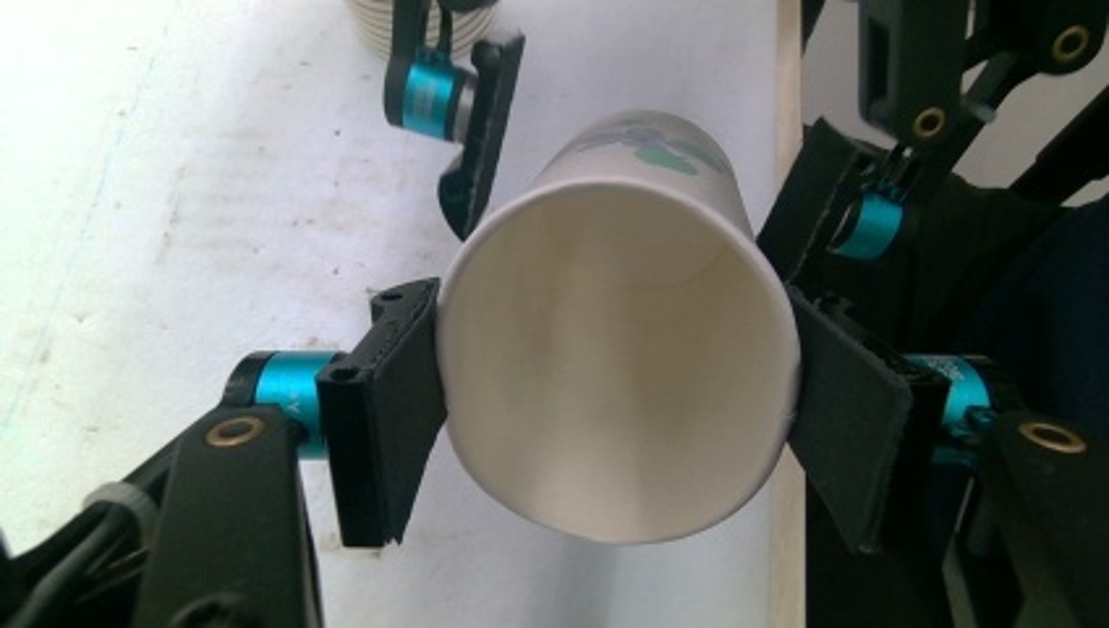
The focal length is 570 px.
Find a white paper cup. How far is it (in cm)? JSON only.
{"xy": [618, 341], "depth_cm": 14.6}
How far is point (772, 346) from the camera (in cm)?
9.3
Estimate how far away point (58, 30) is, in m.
0.285
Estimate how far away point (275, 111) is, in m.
0.266
